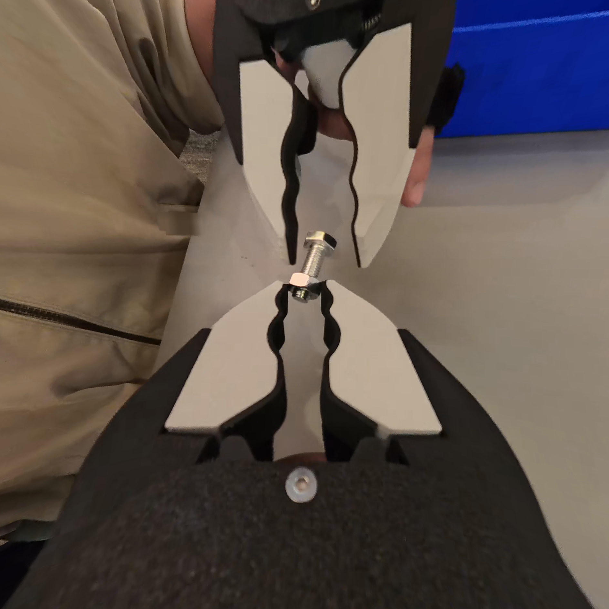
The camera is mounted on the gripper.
### what depth is pixel column 505, row 409 at
Roughly is fine.
roughly 20 centimetres

### what depth is pixel column 66, row 374 at
Roughly is fine.
roughly 20 centimetres

### what depth is pixel column 386, row 498 at
Roughly is fine.
roughly 5 centimetres

### what depth is pixel column 177, row 60 at
Roughly is fine.
roughly 27 centimetres

### what depth is pixel column 228, row 290 at
Roughly is fine.
roughly 26 centimetres

